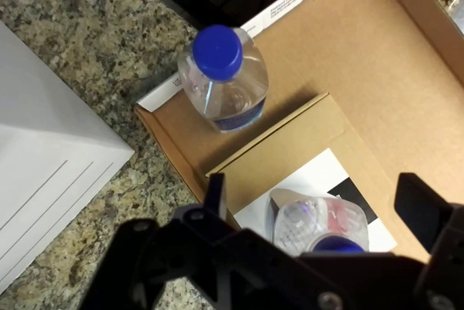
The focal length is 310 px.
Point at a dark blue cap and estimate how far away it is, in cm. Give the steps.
Pixel: (216, 48)
Edge pixels: (217, 25), (217, 80)
Size in the image = 80 - 25 = 55 px
Real size ≈ 3.2 cm
Distance from the camera = focal length · real size / size in the image = 310 · 3.2 / 55 = 18.0 cm
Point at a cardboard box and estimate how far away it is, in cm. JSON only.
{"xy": [434, 125], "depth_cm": 36.9}
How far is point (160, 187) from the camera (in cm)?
36.6
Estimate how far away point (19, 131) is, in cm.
18.0
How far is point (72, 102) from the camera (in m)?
0.320
